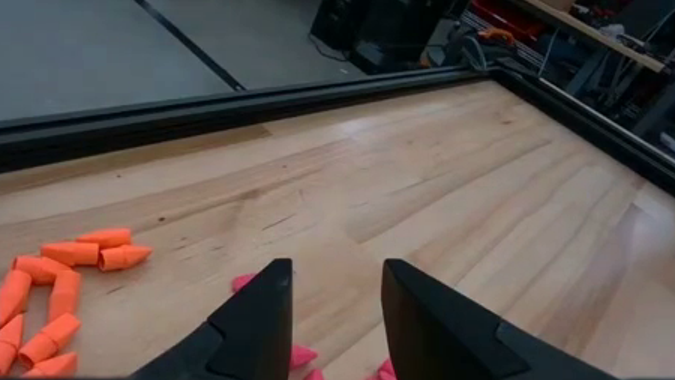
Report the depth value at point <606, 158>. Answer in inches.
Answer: 26.6 in
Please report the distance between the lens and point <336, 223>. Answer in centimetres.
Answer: 32.6 cm
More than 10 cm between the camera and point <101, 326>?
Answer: Yes
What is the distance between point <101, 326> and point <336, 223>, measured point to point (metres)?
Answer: 0.165 m
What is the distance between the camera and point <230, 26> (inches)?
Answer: 110.0 in
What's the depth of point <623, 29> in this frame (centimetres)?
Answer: 258.1 cm
